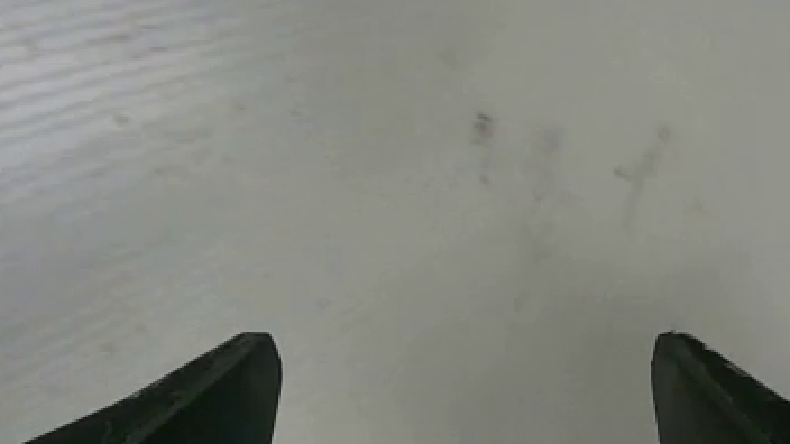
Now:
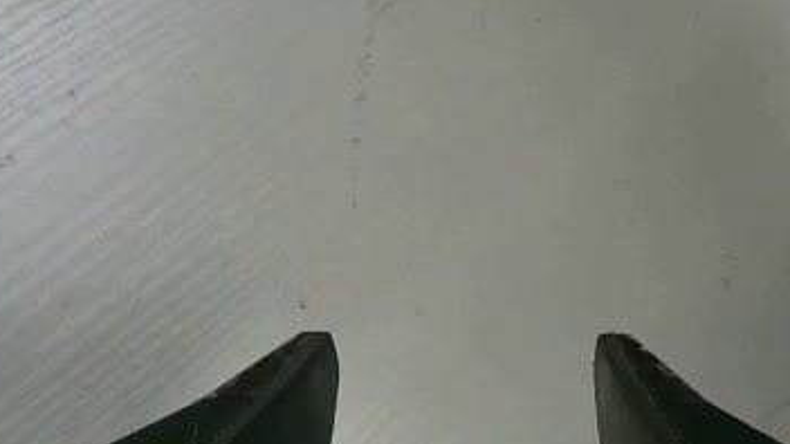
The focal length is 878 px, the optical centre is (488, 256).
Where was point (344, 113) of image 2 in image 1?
[499, 338]
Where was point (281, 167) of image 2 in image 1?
[449, 376]
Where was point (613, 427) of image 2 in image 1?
on the gripper
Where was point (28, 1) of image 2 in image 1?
[308, 230]
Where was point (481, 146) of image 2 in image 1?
[591, 376]
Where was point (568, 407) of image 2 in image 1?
out of view
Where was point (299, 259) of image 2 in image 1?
out of view
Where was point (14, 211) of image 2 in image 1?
hidden
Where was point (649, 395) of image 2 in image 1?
on the gripper
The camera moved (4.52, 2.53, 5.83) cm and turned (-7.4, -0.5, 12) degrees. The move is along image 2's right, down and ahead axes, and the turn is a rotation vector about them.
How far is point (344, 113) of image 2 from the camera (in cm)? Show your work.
Same point in image 1: (499, 338)
Lens distortion: small
With the camera's turn undone = (499, 338) rotated by (7.4, 0.5, -12) degrees = (512, 220)
Parallax in x = 512 - 344 = 168 px
Pixels from centre = 512 - 488 = 24 px
Depth = (focal length * move right - pixels from centre * move ahead) / parallax = (878 * 4.52 - 24 * 5.83) / 168 = (3968.56 - 139.92) / 168 = 3828.64 / 168 = 22.8 cm
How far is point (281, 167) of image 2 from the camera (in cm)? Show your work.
Same point in image 1: (449, 376)
Lens distortion: small
With the camera's turn undone = (449, 376) rotated by (7.4, 0.5, -12) degrees = (471, 267)
Parallax in x = 471 - 281 = 190 px
Pixels from centre = 471 - 488 = -17 px
Depth = (focal length * move right - pixels from centre * move ahead) / parallax = (878 * 4.52 - (-17) * 5.83) / 190 = (3968.56 - (-99.11)) / 190 = 4067.67 / 190 = 21.4 cm
